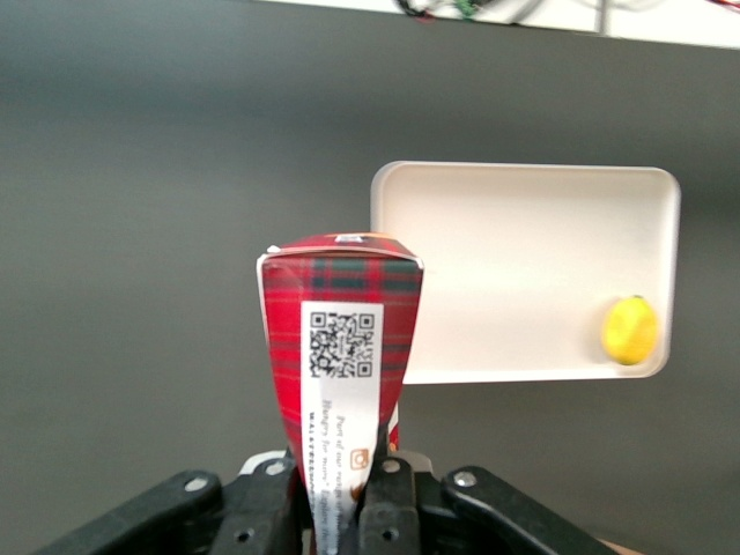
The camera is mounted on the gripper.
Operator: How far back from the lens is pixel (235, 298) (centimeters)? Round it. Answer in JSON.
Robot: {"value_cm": 53}
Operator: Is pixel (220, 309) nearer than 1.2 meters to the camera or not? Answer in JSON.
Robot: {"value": true}
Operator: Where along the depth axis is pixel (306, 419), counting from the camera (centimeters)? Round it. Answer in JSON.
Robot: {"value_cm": 11}
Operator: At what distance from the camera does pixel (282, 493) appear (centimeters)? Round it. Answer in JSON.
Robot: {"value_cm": 11}
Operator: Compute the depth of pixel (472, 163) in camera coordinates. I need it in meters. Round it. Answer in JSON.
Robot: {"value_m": 0.53}
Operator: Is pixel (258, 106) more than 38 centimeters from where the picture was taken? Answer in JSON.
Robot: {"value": true}
